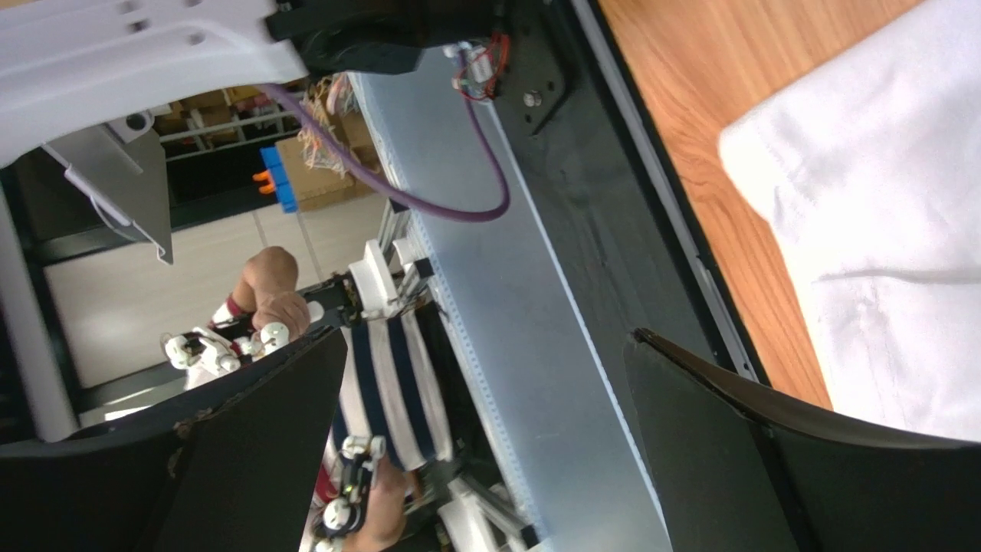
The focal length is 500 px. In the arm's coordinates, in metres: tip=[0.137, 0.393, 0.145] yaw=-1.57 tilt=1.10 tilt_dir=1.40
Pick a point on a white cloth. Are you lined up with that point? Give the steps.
White cloth: at (849, 156)
Going straight down, the gripper lands at: (794, 206)
Gap right in the image ~ 0.009 m
Gap up in the image ~ 0.026 m
Image right, in the arm's axes = (cos(yaw), sin(yaw)) = (cos(-1.57), sin(-1.57)) = (0.001, -1.000)
Image up, in the arm's axes = (-sin(yaw), cos(yaw)) = (1.000, 0.001)
Move = gap right * image right + gap up * image up = 0.009 * (0.001, -1.000) + 0.026 * (1.000, 0.001) = (0.026, -0.009) m
Target = tip + move = (0.137, 0.393) + (0.026, -0.009) = (0.163, 0.384) m
Length of the move = sqrt(0.026**2 + (-0.009)**2) = 0.028 m
Lined up (within 0.02 m)? 0.028 >= 0.02, so no
